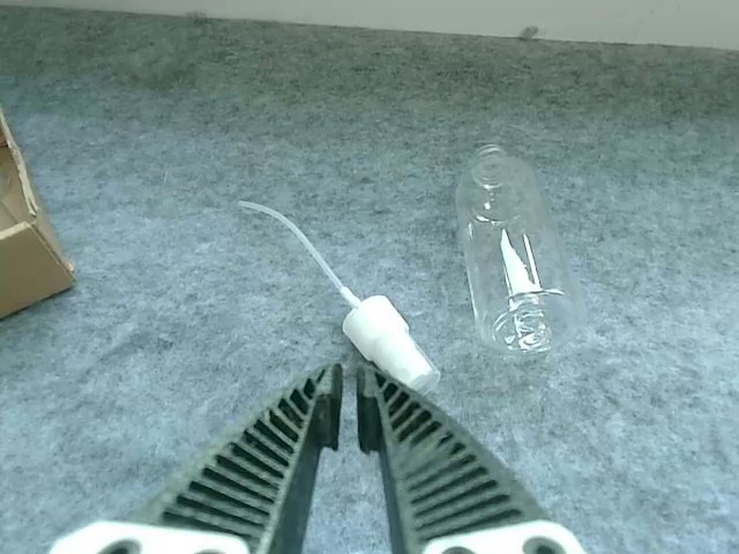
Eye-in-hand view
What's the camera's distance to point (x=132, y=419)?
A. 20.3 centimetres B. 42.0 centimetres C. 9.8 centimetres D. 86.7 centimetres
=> A.
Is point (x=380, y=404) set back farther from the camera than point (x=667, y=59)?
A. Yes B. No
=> B.
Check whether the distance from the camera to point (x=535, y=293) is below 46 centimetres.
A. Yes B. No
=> A.
